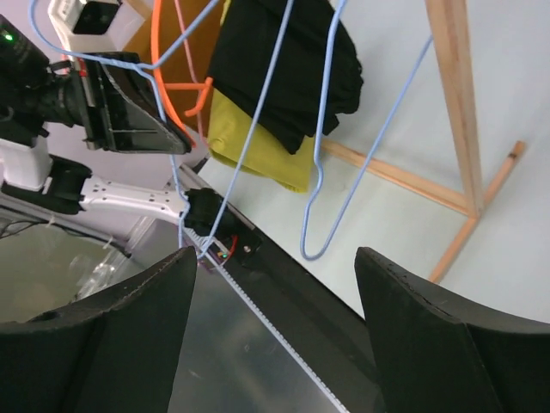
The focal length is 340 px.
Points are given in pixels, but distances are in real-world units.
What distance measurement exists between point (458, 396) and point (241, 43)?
1.420 ft

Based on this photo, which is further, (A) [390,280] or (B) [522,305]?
(B) [522,305]

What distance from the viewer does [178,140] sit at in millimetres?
346

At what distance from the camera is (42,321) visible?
0.063m

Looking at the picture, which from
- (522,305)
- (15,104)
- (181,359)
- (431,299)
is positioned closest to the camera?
(431,299)

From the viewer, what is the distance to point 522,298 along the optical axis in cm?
46.4

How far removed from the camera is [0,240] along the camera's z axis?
30.30 inches

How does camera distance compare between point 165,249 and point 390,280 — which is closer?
point 390,280

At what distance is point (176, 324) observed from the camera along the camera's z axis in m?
0.120

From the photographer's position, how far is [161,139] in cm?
35.0

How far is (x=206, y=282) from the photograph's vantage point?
2.528 ft

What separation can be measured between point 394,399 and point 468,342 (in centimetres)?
5.2

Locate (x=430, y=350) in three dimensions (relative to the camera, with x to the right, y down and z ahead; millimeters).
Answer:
(35, 33, 77)

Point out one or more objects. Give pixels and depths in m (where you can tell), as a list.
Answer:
- blue hanger (308, 255)
- black trousers (284, 69): 0.462 m

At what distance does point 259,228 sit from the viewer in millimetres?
751

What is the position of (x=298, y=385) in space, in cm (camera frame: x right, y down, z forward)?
(3.4, 30.3, 57.5)

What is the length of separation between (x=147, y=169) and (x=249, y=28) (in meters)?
0.639

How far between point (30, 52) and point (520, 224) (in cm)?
66.7
